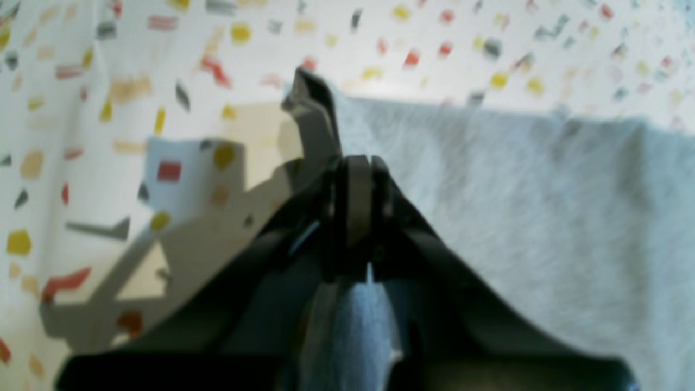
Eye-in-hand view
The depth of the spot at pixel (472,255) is 17.8 centimetres.
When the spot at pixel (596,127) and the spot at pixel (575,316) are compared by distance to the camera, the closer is the spot at pixel (575,316).
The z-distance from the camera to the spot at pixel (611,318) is 18.3 centimetres.
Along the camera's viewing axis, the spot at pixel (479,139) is 20.4 centimetres out.
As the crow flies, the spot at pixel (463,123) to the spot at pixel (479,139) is 1.6 centimetres.
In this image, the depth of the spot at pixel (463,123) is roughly 20.6 centimetres.
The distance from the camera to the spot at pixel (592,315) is 18.3 centimetres.
